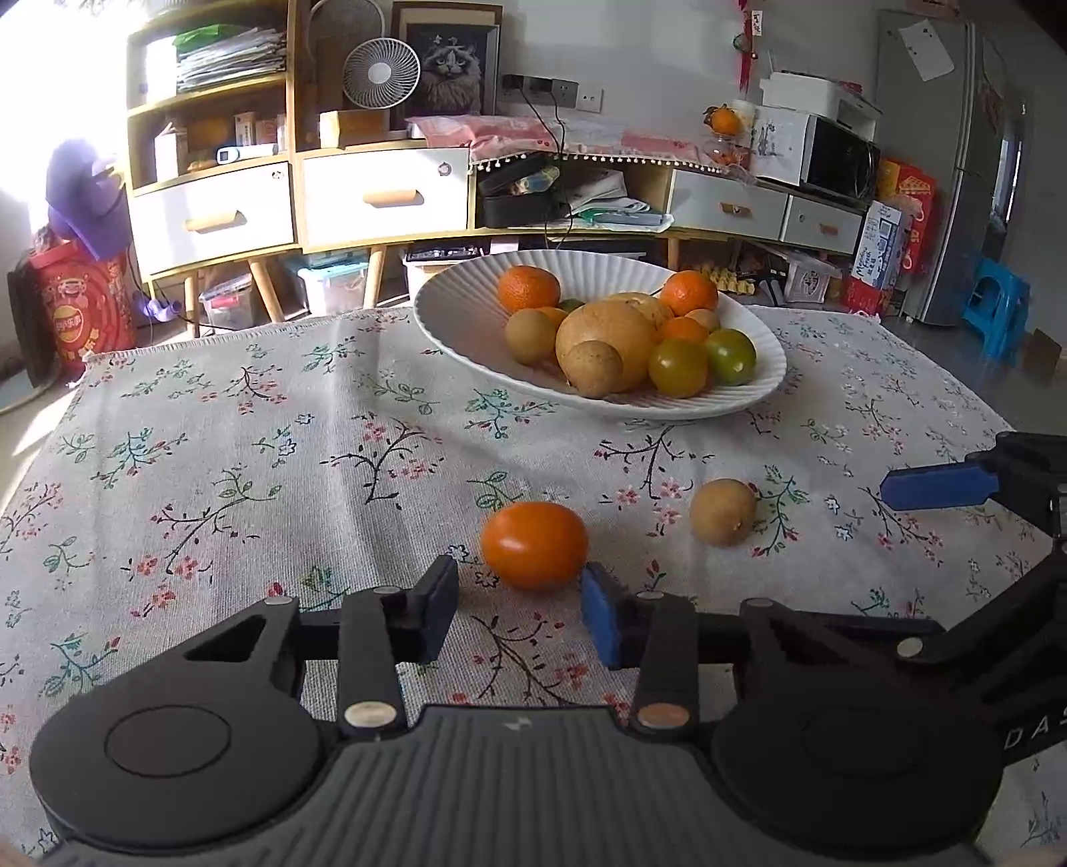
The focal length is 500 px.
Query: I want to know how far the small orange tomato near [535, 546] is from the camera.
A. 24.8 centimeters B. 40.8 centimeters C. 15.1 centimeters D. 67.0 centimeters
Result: C.
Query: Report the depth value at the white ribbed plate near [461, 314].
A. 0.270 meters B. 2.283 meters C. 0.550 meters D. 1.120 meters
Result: A.
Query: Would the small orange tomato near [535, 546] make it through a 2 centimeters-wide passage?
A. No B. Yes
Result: A.
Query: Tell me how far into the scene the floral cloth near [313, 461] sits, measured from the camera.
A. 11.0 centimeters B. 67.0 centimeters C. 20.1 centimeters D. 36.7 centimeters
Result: C.
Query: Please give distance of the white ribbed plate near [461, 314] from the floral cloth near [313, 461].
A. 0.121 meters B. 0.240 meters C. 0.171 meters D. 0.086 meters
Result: A.
